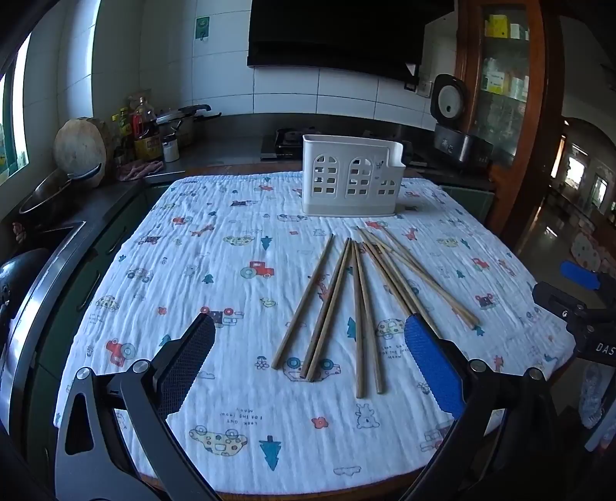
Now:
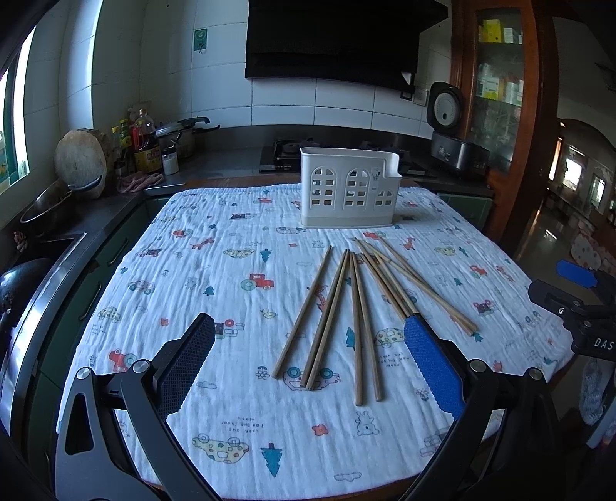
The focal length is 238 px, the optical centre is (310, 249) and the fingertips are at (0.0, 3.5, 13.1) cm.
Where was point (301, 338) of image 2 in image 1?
[301, 328]
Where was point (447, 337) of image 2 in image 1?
[449, 330]
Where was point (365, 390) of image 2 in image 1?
[366, 382]
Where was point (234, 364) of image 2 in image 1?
[232, 354]
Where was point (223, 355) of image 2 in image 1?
[221, 345]
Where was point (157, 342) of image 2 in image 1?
[154, 331]
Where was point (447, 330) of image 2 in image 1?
[448, 323]
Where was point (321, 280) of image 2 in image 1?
[322, 268]
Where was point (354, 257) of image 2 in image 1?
[355, 246]
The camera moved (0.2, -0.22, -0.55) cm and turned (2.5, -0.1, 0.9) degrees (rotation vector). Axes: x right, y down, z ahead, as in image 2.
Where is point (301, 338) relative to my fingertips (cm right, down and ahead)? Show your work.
Same point in image 1: (301, 328)
Lens distortion: small
Without the rotation = (301, 328) rotated by (-2.5, 0.1, -0.9) degrees = (303, 340)
Shift in x = 303 - 301 = 2 px, too small to triangulate
Depth by eye: about 25.2 cm
Right of the camera: about -1.0 cm
Down from the camera: about 9.9 cm
From the fingertips = (right, down, depth) - fingertips = (-1.0, 9.9, 25.2) - (0.0, 3.5, 13.1) = (-1.0, 6.4, 12.1) cm
If I closed now, would that point be between the fingertips? no
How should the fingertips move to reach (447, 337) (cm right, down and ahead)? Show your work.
Same point in image 1: (449, 330)
Lens distortion: too large to triangulate
Depth by eye: about 24.7 cm
Right of the camera: about 17.1 cm
Down from the camera: about 11.0 cm
From the fingertips = (right, down, depth) - fingertips = (17.1, 11.0, 24.7) - (0.0, 3.5, 13.1) = (17.1, 7.5, 11.6) cm
If I closed now, would that point be between the fingertips? no
